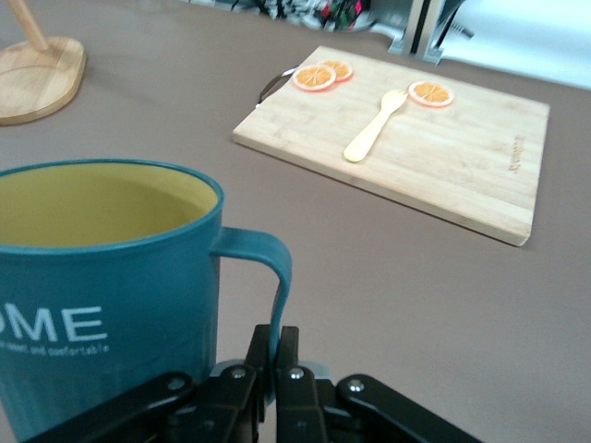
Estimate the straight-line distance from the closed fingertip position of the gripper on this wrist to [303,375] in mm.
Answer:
50

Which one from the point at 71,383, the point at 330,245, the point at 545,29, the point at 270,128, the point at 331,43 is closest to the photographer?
the point at 71,383

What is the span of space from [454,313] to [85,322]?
28.3cm

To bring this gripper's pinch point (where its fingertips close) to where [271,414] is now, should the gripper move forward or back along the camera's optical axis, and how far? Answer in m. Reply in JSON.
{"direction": "forward", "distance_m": 0.087}

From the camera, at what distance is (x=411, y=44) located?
21.39 inches

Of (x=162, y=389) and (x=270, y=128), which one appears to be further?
(x=270, y=128)

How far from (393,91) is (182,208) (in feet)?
1.323

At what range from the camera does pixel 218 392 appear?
107 millimetres

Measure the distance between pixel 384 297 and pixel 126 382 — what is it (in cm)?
23.8

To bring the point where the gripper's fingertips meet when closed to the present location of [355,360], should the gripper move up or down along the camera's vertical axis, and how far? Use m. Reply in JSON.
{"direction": "down", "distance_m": 0.042}

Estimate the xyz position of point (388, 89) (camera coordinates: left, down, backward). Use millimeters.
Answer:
(-120, -181, -475)

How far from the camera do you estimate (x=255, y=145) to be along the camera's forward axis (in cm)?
41.7

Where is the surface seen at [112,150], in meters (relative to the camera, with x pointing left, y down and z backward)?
(0.220, -0.088, -0.421)

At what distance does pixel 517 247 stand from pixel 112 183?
13.80 inches

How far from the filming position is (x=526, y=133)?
422 millimetres

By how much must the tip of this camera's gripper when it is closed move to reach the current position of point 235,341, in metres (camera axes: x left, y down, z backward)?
(0.040, 0.030, -0.118)

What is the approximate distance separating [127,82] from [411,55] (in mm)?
428

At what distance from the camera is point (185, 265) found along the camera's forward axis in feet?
0.341

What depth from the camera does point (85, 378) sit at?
10.0 centimetres

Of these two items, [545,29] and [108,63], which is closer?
[108,63]

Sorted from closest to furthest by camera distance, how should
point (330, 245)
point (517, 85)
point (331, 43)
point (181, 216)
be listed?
point (181, 216)
point (330, 245)
point (517, 85)
point (331, 43)

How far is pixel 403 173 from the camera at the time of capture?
0.378m

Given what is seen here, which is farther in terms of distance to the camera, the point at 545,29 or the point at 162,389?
the point at 545,29

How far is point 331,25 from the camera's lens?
2.080 ft

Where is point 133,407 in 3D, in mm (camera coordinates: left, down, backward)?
(46, 51, -99)

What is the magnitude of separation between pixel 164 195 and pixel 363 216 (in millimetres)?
255

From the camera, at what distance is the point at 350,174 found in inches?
14.95
